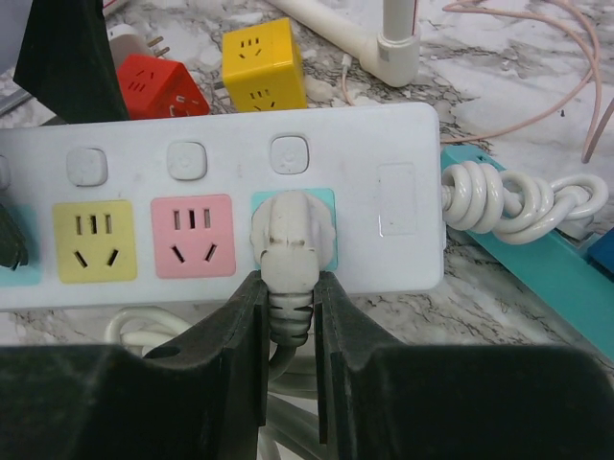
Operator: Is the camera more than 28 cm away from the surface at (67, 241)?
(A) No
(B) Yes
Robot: (A)
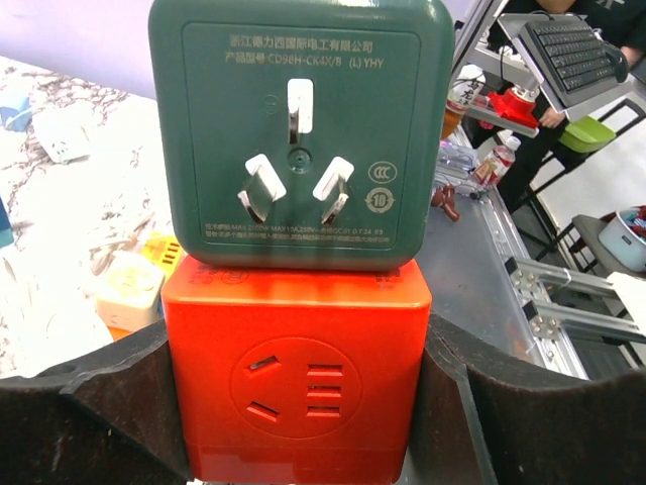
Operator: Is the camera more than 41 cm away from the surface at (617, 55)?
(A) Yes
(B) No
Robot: (A)
